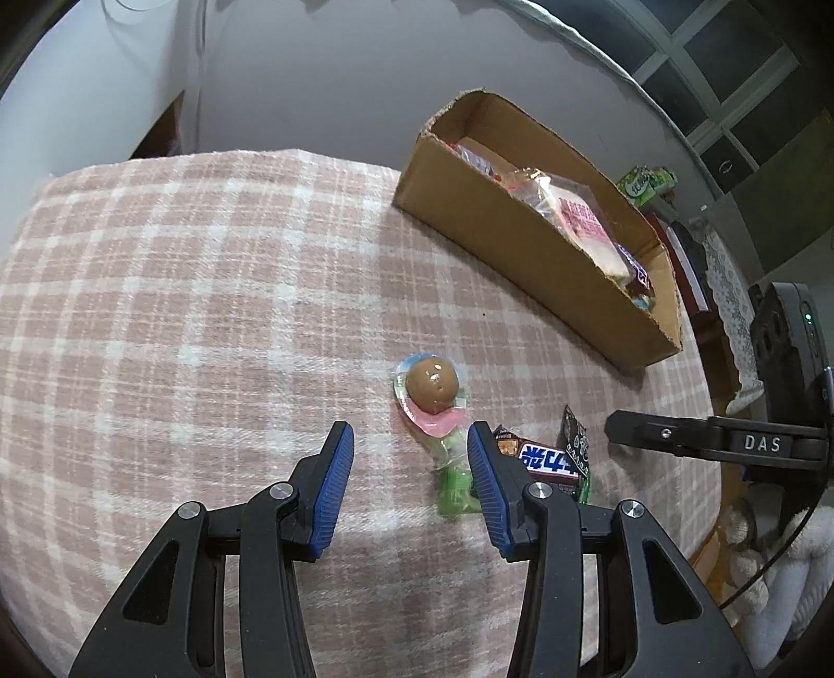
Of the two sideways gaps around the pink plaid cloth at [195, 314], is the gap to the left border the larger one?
no
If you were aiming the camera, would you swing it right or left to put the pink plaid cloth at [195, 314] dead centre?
left
